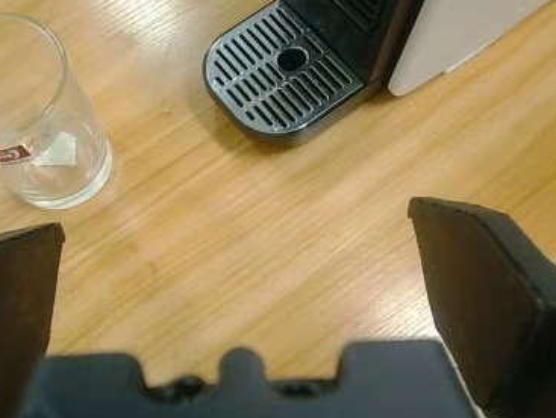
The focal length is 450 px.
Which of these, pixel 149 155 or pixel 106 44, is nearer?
pixel 149 155

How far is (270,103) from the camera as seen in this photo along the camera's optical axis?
274mm

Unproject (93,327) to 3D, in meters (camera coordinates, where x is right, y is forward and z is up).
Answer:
(-0.104, 0.239, -0.066)

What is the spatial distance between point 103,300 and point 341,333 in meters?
0.136

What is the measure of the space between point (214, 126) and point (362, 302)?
0.144m

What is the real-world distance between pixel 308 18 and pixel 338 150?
81mm

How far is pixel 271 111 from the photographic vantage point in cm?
27.2

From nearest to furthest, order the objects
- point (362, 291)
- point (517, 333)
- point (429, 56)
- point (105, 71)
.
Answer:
point (517, 333)
point (362, 291)
point (429, 56)
point (105, 71)

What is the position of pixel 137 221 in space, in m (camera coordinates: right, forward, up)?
(-0.085, 0.266, -0.007)

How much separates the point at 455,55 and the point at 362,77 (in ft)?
0.223

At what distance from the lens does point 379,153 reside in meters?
0.294

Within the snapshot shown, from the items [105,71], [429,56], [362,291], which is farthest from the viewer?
[105,71]

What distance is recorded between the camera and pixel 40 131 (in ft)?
0.652

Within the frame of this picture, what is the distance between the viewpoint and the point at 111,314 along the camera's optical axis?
243 mm

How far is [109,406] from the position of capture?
0.158 ft

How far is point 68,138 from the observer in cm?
21.9

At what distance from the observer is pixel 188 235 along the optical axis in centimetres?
26.5

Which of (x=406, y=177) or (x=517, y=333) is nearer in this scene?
(x=517, y=333)

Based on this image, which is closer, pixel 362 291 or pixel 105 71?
pixel 362 291

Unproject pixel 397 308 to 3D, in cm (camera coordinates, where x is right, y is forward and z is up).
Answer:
(6.7, 25.6, -5.6)

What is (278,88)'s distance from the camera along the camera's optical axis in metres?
0.278

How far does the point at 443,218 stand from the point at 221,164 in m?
0.193

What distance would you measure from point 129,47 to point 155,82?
35 mm
